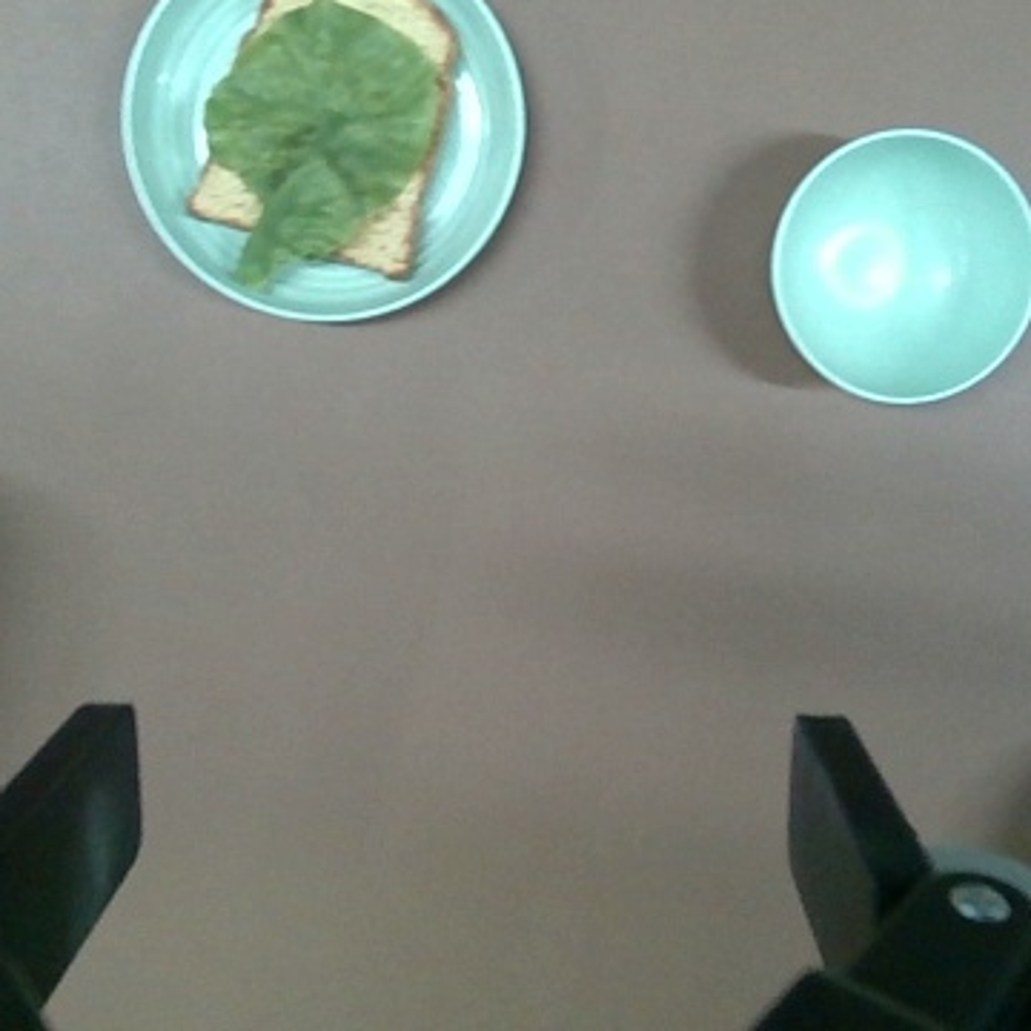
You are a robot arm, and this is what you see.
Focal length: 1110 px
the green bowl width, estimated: 13 cm.
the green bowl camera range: 59 cm.
